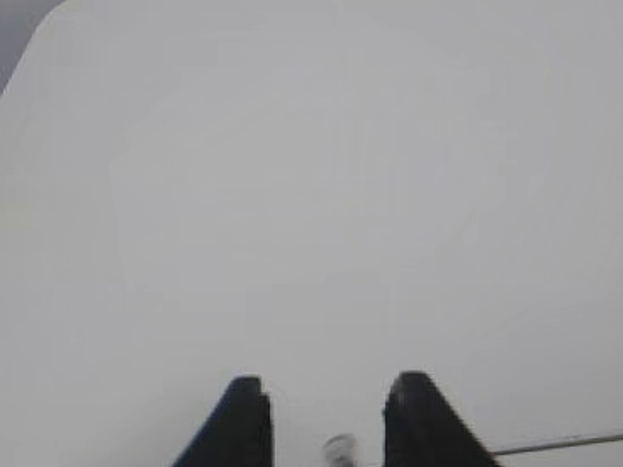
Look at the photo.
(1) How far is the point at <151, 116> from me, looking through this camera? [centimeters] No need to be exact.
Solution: About 66 cm.
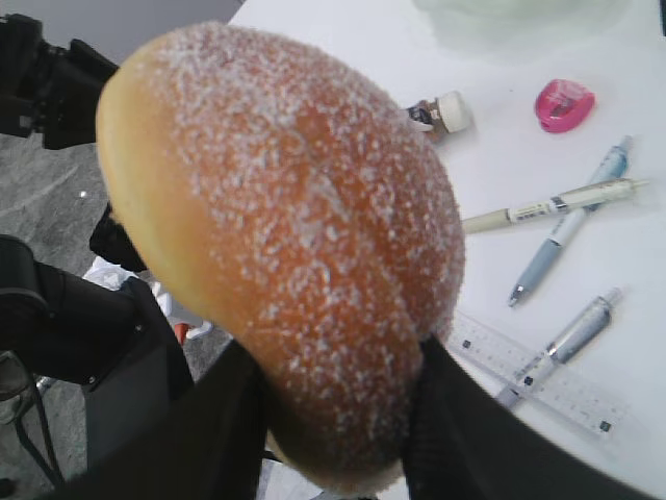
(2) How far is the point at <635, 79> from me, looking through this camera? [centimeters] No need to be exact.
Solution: About 39 cm.
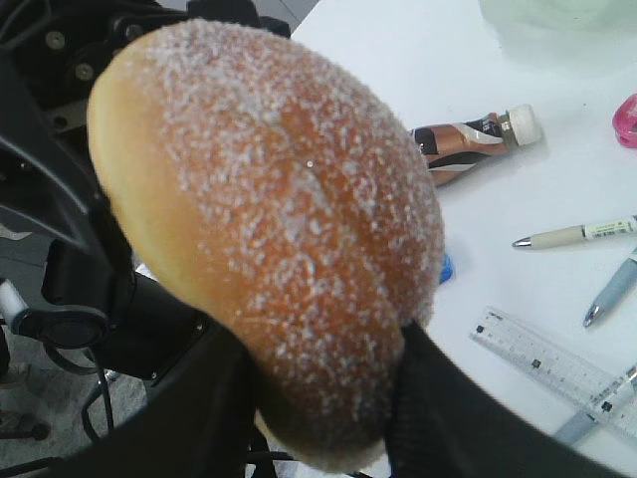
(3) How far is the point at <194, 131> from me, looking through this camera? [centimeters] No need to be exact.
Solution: About 8 cm.
